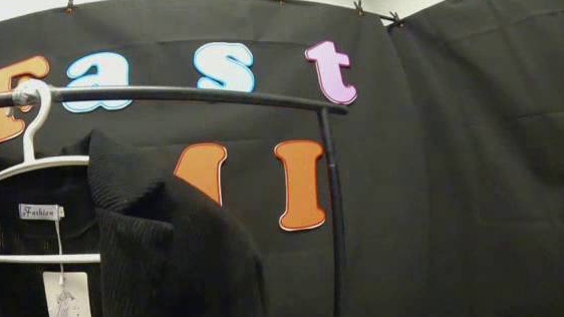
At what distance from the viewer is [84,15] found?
1.023 m

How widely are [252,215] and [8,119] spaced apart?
3.126 feet

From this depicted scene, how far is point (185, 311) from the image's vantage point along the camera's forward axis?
21.9 cm

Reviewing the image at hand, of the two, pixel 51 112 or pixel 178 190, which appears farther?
pixel 51 112

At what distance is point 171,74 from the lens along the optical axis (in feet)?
3.494

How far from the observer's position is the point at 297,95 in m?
1.208

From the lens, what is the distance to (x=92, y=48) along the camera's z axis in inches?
39.12

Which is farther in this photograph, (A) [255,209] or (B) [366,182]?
(B) [366,182]

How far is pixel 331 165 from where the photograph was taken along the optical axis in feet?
1.801

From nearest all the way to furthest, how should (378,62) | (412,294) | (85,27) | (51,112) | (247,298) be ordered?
(247,298)
(51,112)
(85,27)
(412,294)
(378,62)

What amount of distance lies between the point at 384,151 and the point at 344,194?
0.949ft

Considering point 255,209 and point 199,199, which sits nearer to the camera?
point 199,199

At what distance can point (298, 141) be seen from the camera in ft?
3.791

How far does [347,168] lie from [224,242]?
1.005 m

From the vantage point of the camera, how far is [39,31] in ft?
3.078

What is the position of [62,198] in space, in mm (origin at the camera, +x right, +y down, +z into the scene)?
(-219, 39, 266)

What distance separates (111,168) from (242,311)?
172 millimetres

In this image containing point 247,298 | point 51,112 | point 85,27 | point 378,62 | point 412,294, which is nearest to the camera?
point 247,298

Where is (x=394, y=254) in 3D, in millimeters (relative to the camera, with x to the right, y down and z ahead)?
(478, 397, 1187)

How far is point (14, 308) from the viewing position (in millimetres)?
226

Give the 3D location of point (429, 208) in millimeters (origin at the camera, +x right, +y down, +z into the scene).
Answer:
(668, 204, 1304)

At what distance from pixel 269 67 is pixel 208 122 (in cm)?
37.1

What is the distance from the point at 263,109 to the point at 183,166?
37.6 centimetres
